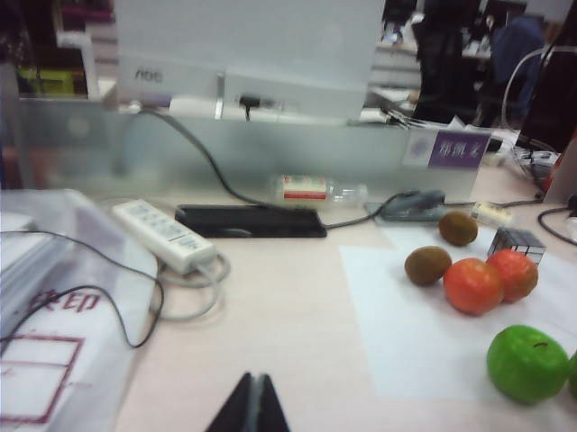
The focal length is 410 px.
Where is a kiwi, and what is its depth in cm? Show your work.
Position in the image: (427, 263)
Edges: (411, 280), (442, 248)
Apparent size = sqrt((442 - 411)^2 + (280 - 248)^2) = 45 px
Physical size ≈ 6.6 cm
Distance = focal length * physical size / apparent size = 410 * 6.6 / 45 = 60.1 cm
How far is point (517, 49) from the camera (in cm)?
304.6
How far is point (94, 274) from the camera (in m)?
0.51
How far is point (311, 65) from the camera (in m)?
0.86
